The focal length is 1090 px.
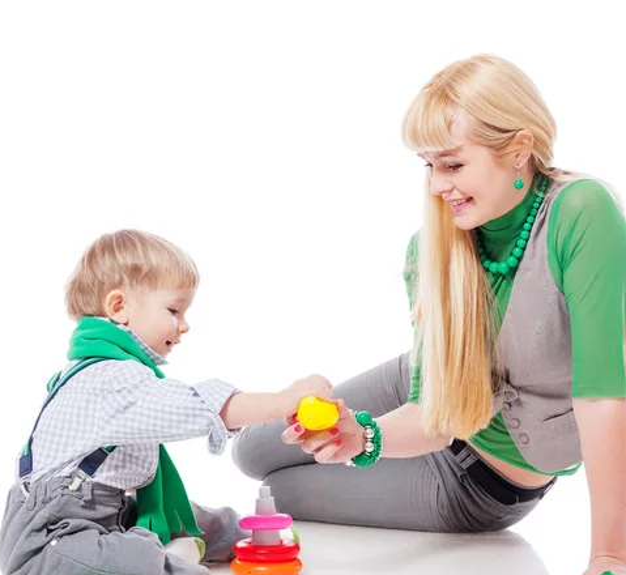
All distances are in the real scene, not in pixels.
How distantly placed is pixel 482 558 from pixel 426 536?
245 millimetres

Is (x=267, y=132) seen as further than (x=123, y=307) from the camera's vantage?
Yes

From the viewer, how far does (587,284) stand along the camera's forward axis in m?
2.15

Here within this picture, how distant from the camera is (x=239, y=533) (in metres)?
2.47

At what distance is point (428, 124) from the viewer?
2260 mm

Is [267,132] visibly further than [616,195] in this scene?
Yes

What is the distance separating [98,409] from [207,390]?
227 millimetres

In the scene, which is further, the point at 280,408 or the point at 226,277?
the point at 226,277

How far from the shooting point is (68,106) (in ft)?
13.9

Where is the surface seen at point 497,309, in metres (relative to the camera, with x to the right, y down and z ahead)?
(0.40, 0.05, 2.40)

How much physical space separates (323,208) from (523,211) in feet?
6.69

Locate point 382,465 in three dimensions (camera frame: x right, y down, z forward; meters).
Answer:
(0.17, 0.45, 2.75)

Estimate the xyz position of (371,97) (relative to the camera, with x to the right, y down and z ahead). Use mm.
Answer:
(234, -756, 4356)

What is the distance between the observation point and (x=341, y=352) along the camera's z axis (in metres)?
4.15

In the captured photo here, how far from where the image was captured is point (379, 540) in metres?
2.63

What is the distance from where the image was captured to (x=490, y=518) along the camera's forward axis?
267 centimetres

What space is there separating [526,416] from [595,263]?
0.43m

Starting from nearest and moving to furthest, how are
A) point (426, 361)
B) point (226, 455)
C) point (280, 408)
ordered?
point (280, 408), point (426, 361), point (226, 455)

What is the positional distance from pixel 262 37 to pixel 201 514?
8.00ft

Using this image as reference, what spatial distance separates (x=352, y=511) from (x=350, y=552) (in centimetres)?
28

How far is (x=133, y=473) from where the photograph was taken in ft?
7.26

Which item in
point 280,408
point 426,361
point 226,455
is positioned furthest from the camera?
point 226,455

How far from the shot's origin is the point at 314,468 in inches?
112
